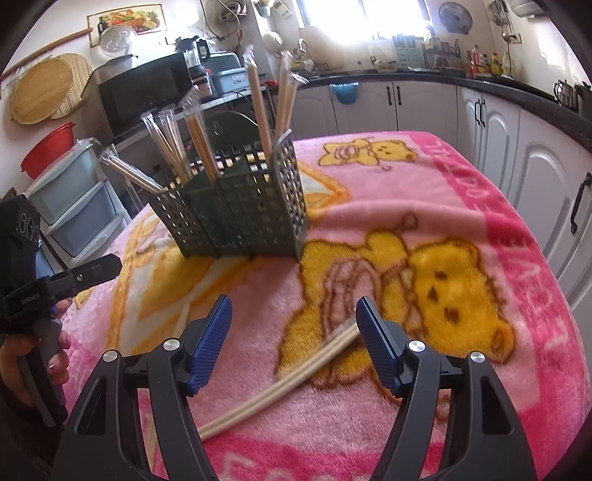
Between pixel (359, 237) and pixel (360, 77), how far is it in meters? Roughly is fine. 1.35 meters.
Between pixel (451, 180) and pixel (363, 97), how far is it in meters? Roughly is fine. 1.20 meters.
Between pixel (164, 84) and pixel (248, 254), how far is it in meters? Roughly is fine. 0.89 meters.
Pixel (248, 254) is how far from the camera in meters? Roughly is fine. 0.26 meters.
